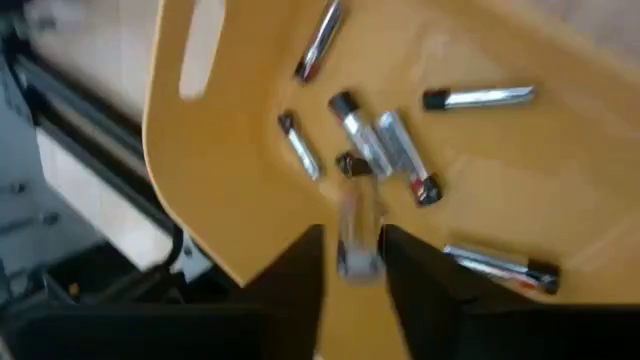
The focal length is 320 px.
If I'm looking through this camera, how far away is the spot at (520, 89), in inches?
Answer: That's 5.5 inches.
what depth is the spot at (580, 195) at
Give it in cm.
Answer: Roughly 14.4 centimetres.
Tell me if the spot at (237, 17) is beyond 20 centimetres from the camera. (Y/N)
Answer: N
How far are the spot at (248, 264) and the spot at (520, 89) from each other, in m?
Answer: Somewhere around 0.158 metres.
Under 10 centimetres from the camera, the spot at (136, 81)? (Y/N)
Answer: N
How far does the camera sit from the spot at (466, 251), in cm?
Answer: Its depth is about 17.5 centimetres.
